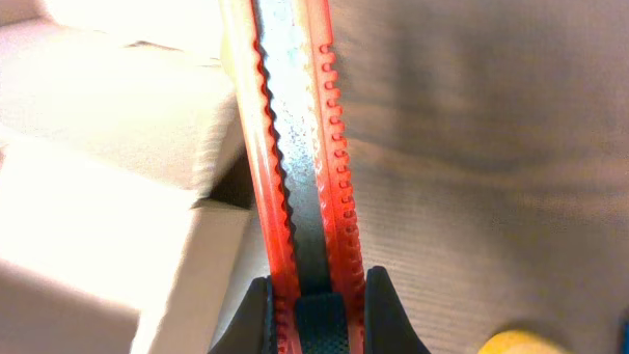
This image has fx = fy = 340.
Q: How far is it from the point at 83,12 over to the point at 76,331 (inches)? Number only.
A: 8.6
Q: What depth does the camera see the point at 597,345 at (inches)? Number only.
A: 8.1
Q: depth of the point at 453,254
In inches, please. Number only.
A: 8.5
Q: Quick sanity check: the point at 170,160 more than 10 in out from the camera?
A: no
Q: Estimate the distance between the camera and the point at 487,283. In inches, please. Number only.
A: 8.4
Q: The point at 76,331 is how far from the camera (inches)? Number only.
A: 8.7
Q: hey which is further back, the point at 189,264 or the point at 83,12
A: point at 83,12
